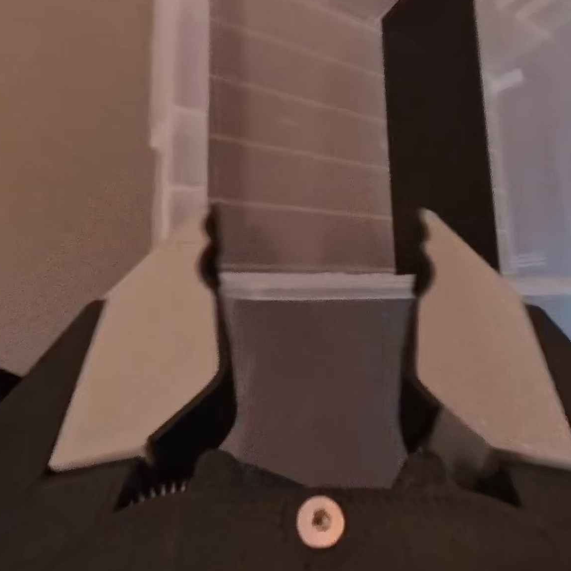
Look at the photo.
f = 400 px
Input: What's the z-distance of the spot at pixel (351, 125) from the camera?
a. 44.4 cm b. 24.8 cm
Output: b. 24.8 cm
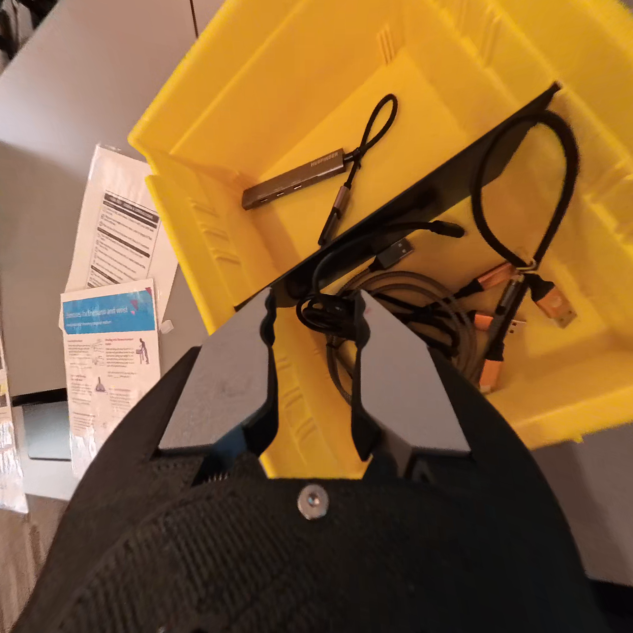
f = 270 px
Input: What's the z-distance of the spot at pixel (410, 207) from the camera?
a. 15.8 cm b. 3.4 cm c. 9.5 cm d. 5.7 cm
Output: a. 15.8 cm
